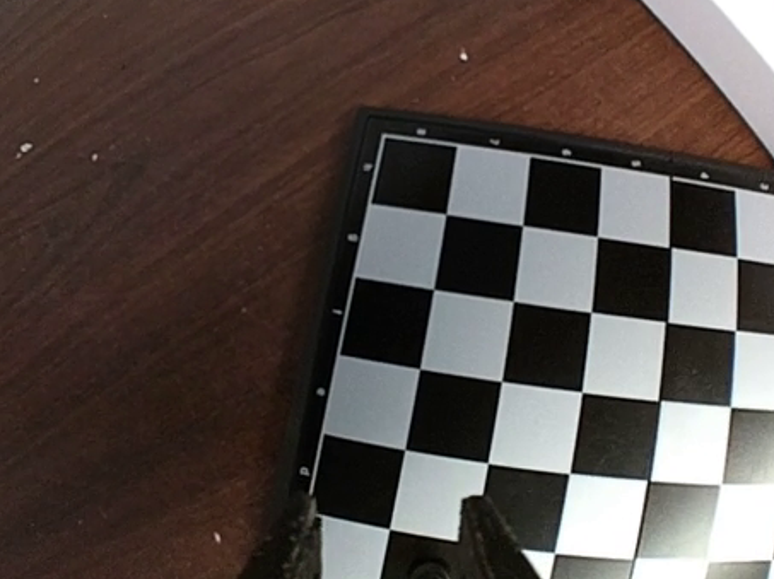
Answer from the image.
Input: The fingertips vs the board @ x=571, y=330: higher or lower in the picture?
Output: The fingertips are lower in the picture.
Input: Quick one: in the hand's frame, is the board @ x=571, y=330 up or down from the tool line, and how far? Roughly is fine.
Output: The gripper's vertical error to the board @ x=571, y=330, expressed in its own frame, is 4 centimeters down.
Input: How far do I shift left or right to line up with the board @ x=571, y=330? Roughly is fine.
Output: Seen from the wrist camera, the board @ x=571, y=330 is offset from the fingertips by 7 centimeters right.
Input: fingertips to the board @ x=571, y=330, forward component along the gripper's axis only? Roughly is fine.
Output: Along where the gripper points, the separation between its tips and the board @ x=571, y=330 is 11 centimeters.
